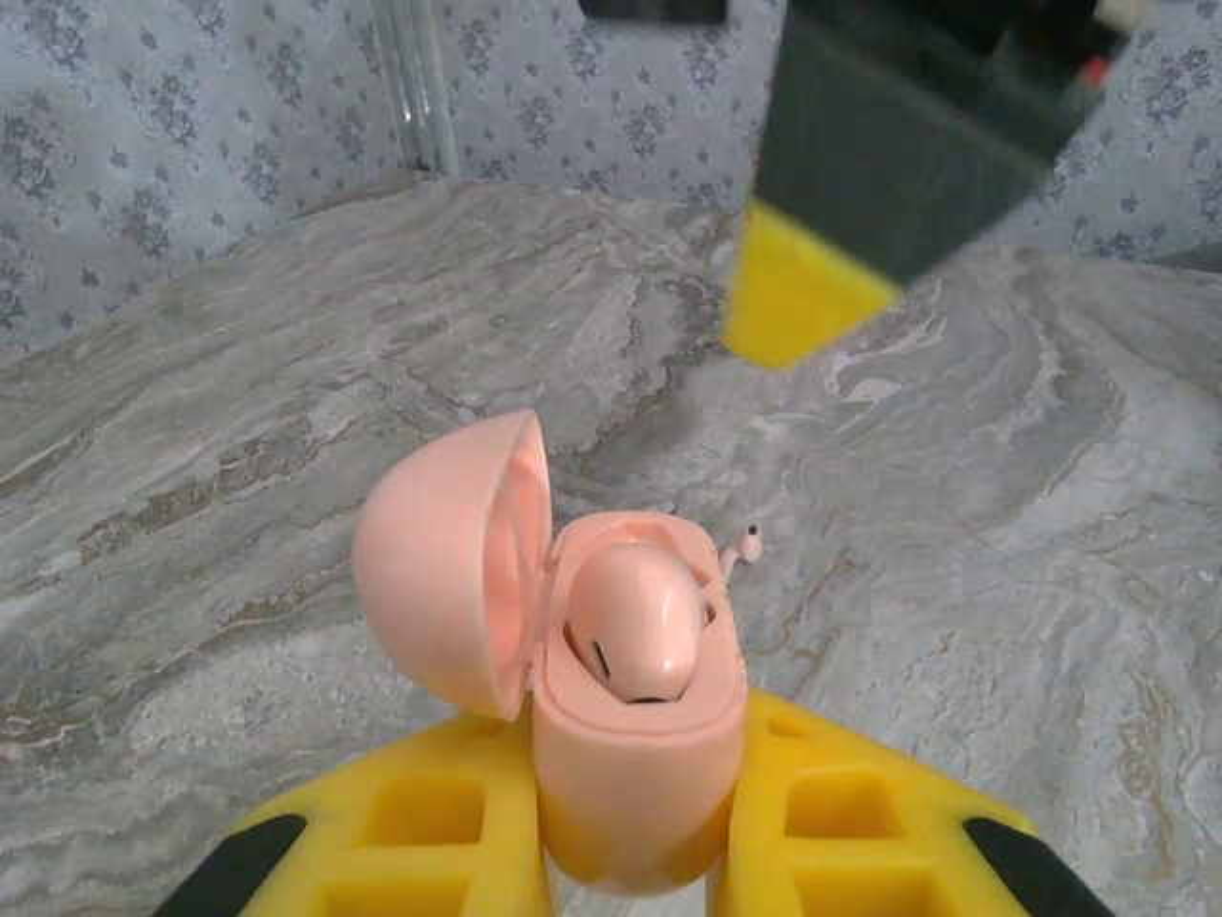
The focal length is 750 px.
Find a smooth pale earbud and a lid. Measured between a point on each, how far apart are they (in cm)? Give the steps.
Smooth pale earbud: at (634, 597), depth: about 6.5 cm
Lid: at (451, 539), depth: about 6.4 cm
Gap in the image plane: about 1.6 cm
Depth gap = 6.5 - 6.4 = 0.1 cm
Total distance = sqrt(gap in the image plane^2 + depth gap^2) = sqrt(1.6^2 + 0.1^2) = 1.6 cm
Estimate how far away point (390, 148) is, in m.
0.766
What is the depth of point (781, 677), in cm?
27.2
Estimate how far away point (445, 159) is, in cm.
79.9
